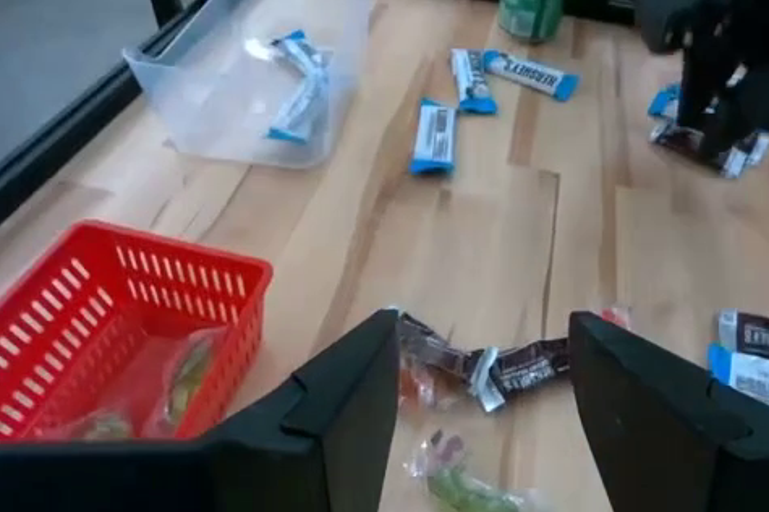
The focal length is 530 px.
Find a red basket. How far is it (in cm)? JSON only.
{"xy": [127, 285], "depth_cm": 29.5}
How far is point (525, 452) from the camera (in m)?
0.269
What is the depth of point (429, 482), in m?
0.256
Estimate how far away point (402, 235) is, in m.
0.359
